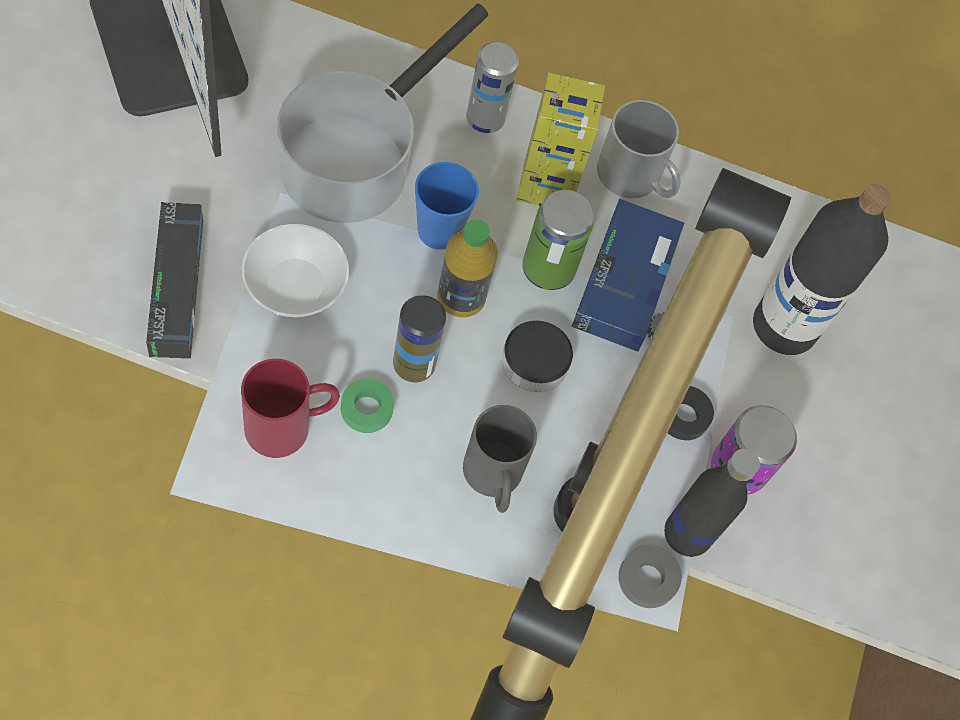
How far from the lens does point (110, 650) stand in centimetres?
211.0

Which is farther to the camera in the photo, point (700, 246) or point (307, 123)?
point (307, 123)

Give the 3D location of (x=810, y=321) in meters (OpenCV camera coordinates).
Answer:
(0.403, -0.047, 1.679)

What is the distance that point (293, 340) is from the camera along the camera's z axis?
5.533 ft

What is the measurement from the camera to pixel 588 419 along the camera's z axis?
5.541ft

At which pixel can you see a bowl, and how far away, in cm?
(295, 270), 172.4 cm

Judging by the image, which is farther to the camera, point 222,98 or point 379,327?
point 222,98

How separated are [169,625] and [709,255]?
4.184 feet

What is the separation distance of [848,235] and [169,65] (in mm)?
909

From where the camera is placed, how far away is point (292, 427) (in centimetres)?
155.1

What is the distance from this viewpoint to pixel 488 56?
174.3cm

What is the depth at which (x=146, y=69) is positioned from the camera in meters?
1.820

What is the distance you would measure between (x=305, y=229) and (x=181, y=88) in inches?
11.05

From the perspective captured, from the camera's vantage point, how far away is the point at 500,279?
1.759 meters

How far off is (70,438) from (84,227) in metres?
0.630

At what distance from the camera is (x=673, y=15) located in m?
2.790

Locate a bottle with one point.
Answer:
(467,270)

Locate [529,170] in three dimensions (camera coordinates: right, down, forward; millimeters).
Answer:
(63, -240, 1747)

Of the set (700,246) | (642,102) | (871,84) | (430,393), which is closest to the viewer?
(700,246)
